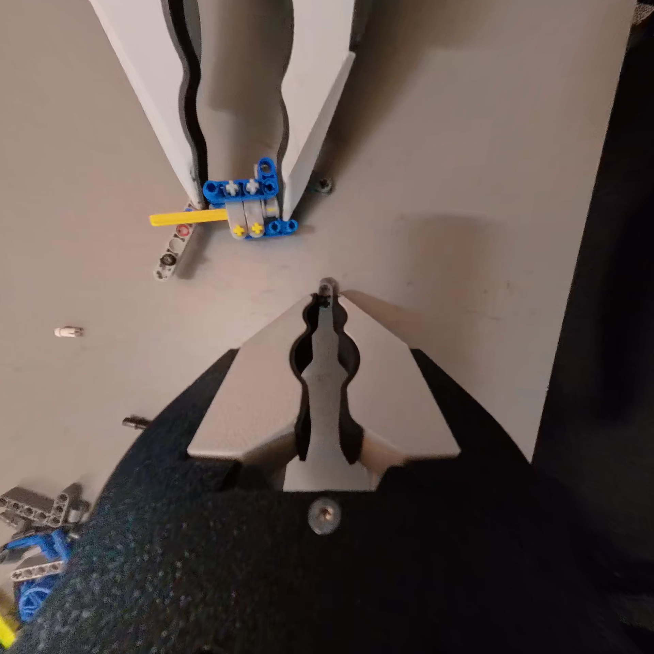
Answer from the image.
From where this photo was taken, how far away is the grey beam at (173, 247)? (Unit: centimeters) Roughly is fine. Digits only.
14
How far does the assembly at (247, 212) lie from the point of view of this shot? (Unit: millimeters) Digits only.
127
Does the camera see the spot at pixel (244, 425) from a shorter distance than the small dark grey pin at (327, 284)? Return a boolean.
true
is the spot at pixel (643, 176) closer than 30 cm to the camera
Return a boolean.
true
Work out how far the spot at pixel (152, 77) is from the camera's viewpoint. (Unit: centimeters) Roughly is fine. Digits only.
9
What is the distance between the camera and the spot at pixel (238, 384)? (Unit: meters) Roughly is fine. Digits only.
0.08
